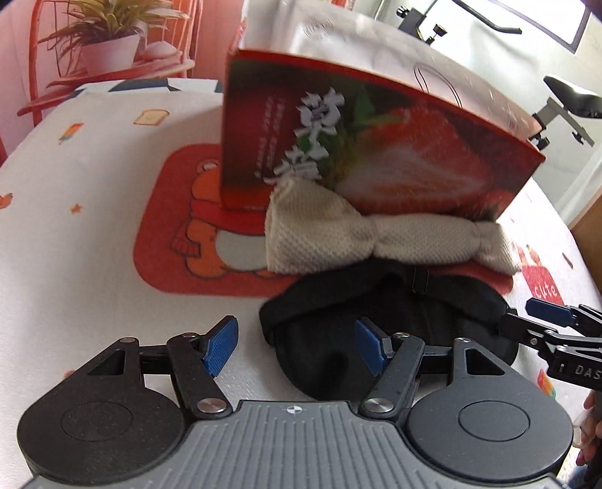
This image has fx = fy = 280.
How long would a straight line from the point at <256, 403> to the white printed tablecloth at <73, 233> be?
215 millimeters

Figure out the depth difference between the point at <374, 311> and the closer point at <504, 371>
120 millimeters

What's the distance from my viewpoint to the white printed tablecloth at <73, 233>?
175 millimeters

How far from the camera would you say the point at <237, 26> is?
560 millimeters

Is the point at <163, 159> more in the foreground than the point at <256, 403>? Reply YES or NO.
NO

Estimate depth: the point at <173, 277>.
179 millimeters

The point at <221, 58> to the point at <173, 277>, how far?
690 millimeters

